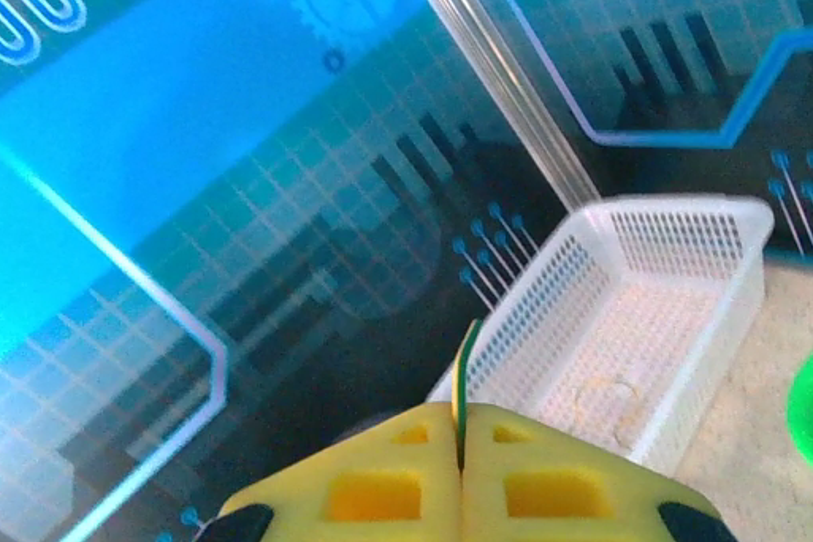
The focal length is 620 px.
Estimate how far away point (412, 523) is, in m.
0.062
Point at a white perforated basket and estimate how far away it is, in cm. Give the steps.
Location: (615, 335)
Opposite edges: (526, 268), (737, 346)
Span in the image = √((737 - 526)² + (346 - 268)²) = 225 px
Actual span ≈ 24.7 cm
Depth = focal length × actual span / span in the image = 620 × 24.7 / 225 = 68.1 cm
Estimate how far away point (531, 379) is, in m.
0.723
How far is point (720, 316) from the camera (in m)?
0.530
